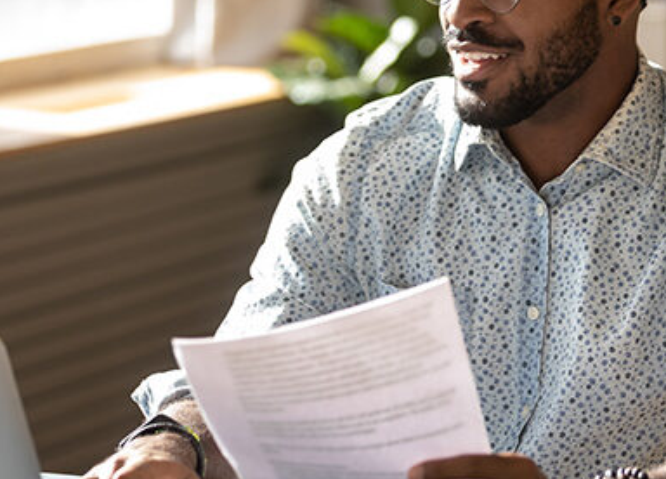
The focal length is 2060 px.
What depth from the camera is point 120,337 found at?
4059 mm

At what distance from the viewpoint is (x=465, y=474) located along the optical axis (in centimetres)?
158

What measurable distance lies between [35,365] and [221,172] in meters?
0.71

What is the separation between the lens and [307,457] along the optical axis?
5.25ft

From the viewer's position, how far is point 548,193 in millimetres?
2155

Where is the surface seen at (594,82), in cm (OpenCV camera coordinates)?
(28, -17, 218)

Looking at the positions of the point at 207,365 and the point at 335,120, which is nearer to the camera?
the point at 207,365

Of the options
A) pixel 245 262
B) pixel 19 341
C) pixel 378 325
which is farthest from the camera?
pixel 245 262

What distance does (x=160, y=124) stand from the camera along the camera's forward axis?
4.07 meters

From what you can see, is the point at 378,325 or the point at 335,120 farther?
the point at 335,120

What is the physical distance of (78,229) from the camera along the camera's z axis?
12.8 ft

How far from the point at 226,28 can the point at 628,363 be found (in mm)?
2788

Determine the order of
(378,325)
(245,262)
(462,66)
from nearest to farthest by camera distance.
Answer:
(378,325), (462,66), (245,262)

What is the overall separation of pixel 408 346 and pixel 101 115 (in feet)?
8.72

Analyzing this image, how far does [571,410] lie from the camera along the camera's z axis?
2.09 meters

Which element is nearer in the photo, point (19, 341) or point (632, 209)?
point (632, 209)

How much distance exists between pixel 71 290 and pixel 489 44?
1.93m

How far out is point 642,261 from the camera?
2104mm

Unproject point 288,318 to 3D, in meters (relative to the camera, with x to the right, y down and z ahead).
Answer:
(-0.05, 0.08, 2.15)

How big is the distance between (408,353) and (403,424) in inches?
2.9

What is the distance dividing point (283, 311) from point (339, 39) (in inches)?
99.8

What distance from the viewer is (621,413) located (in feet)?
6.86

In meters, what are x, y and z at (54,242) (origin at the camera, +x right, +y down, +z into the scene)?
(-0.52, 0.00, 3.83)
